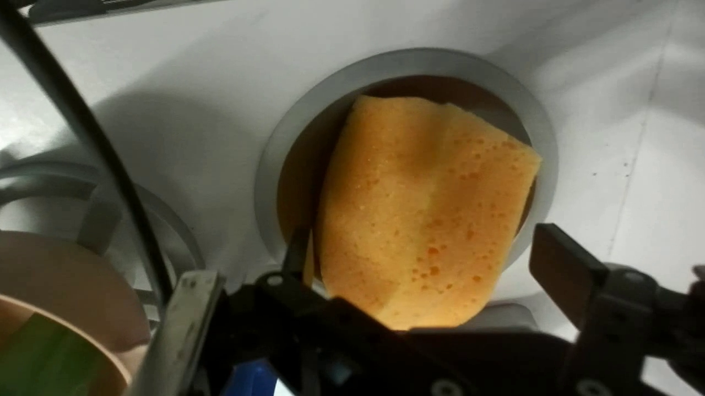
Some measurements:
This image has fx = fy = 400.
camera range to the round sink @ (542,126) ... 0.203 metres
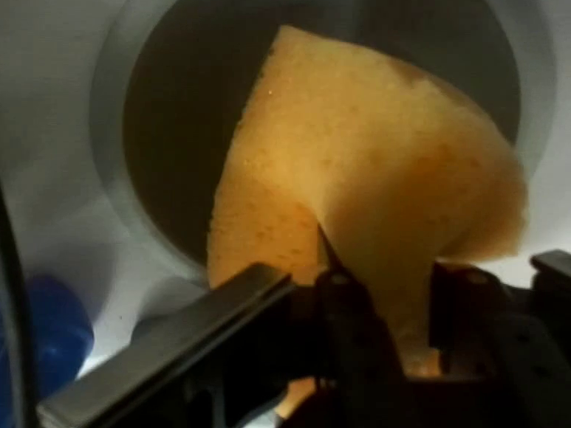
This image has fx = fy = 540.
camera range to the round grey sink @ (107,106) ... 0.191 metres
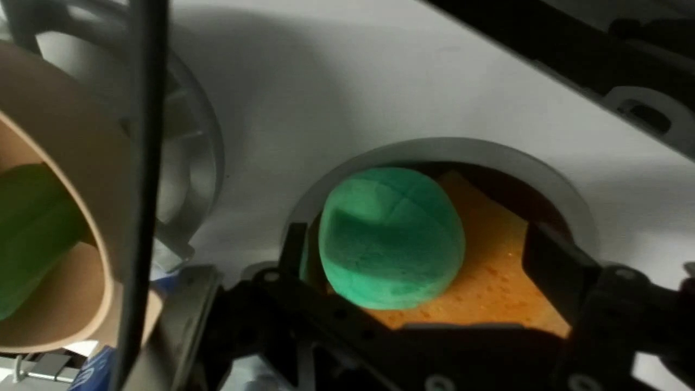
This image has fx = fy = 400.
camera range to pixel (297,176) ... 0.197 metres
